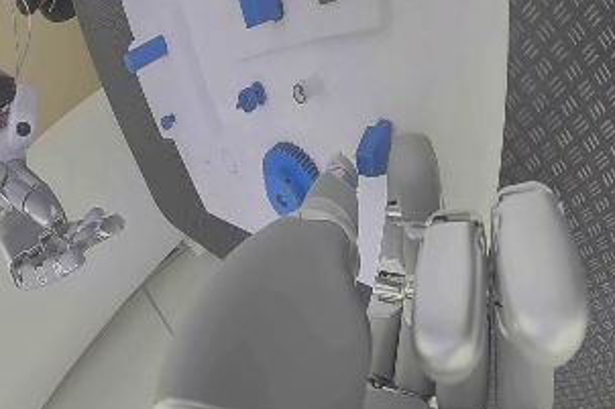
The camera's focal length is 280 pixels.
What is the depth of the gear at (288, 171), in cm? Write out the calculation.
Real size ≈ 4.4 cm
Opposite edges: (271, 200), (302, 149)
Size in pixels = √((302 − 271)² + (200 − 149)²) = 60 px
Distance = focal length × real size ÷ size in pixels = 280 × 4.4 ÷ 60 = 20.5 cm
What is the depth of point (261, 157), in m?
0.229
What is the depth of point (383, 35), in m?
0.113
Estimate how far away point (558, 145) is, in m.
0.098
